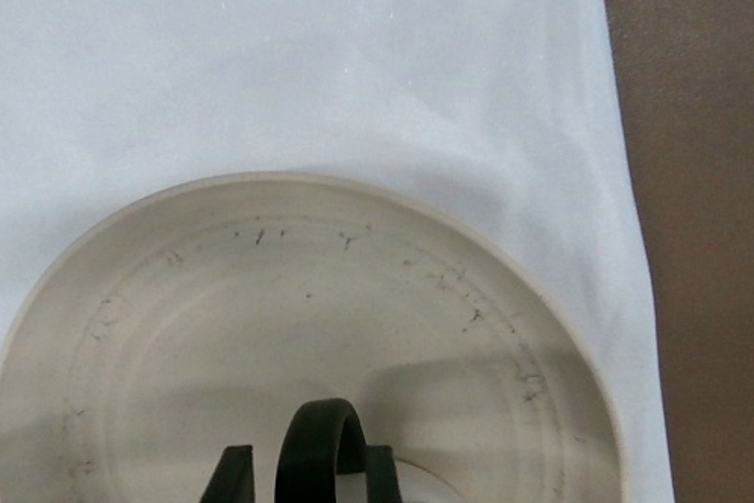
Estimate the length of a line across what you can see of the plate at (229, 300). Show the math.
Physical span ≈ 21.8 cm
Edge pixels: (1, 354), (597, 379)
Apparent span = √((597 − 1)² + (379 − 354)²) = 597 px
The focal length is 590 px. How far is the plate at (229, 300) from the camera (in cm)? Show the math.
Depth = focal length × physical span ÷ apparent span = 590 × 21.8 ÷ 597 = 21.5 cm
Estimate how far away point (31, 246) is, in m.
0.229
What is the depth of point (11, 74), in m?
0.217
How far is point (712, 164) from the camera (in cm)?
19.1
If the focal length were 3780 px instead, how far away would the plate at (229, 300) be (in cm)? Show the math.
Depth = focal length × physical span ÷ apparent span = 3780 × 21.8 ÷ 597 = 138.0 cm
